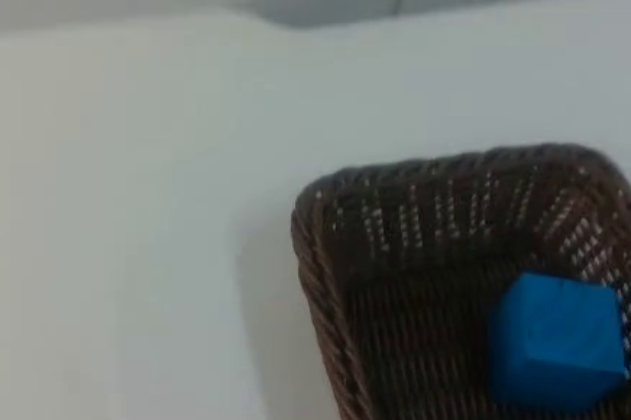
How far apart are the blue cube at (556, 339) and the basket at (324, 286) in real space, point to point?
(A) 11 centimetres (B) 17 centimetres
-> A
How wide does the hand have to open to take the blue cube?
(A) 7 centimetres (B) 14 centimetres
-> A
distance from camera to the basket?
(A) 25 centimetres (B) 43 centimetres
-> B
